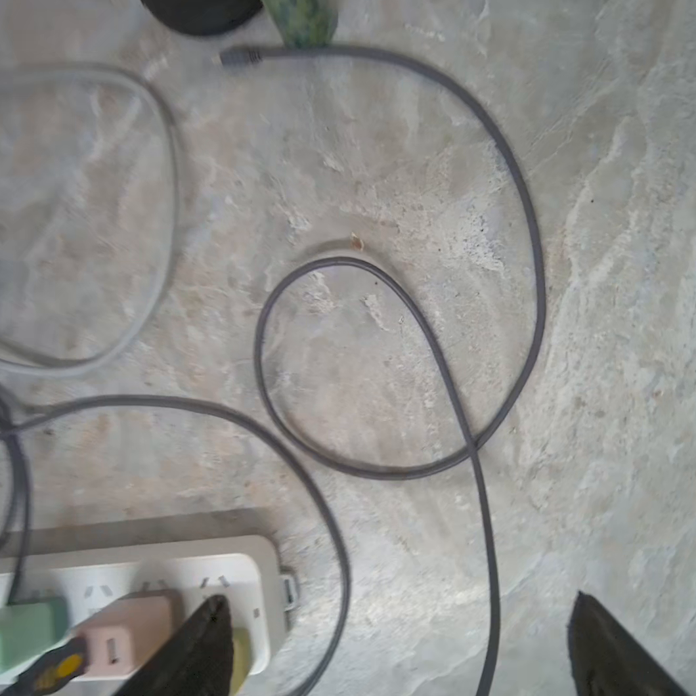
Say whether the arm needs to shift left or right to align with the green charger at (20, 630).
Left.
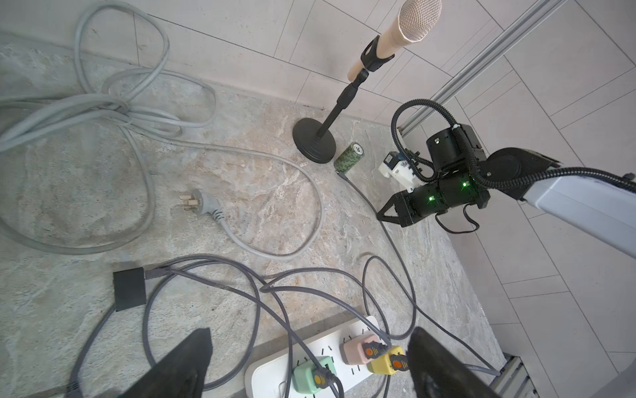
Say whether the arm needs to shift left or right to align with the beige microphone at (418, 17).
Right.
